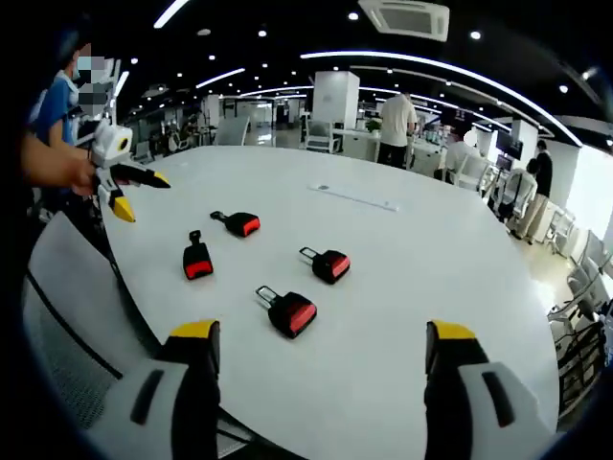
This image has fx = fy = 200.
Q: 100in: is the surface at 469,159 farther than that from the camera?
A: no
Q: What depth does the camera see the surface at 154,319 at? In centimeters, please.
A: 21.5cm.
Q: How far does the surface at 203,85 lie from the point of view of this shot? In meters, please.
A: About 4.309m.
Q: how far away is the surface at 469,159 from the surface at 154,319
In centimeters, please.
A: Roughly 256.6cm.
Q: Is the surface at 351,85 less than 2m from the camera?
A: no
